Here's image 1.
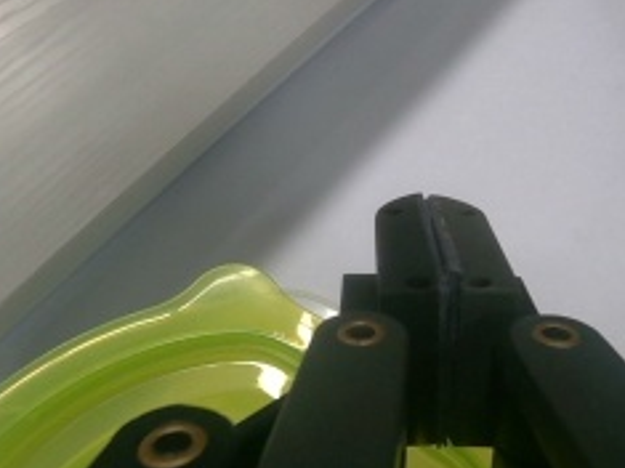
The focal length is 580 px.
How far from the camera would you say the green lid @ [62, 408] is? about 5.3 inches
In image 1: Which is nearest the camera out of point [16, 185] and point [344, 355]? point [344, 355]
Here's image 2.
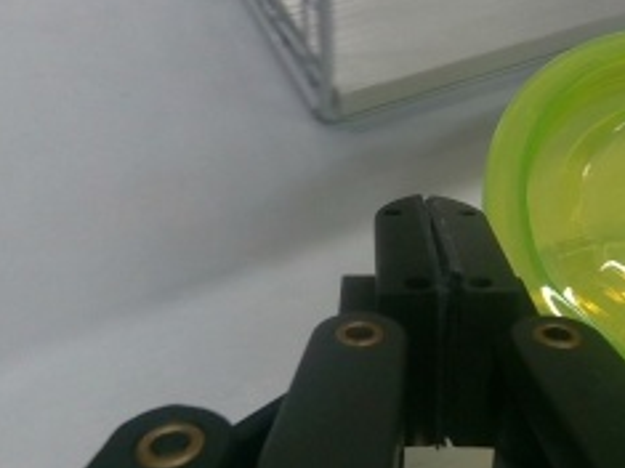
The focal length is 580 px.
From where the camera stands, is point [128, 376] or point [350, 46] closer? point [128, 376]
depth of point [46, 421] about 5.6 inches
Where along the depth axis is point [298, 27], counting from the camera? about 7.9 inches
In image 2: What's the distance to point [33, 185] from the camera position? about 7.2 inches
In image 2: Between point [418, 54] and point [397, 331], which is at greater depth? point [418, 54]
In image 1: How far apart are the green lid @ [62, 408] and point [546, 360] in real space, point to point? about 4.3 inches
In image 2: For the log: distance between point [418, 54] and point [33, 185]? about 5.0 inches
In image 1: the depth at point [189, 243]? about 7.0 inches
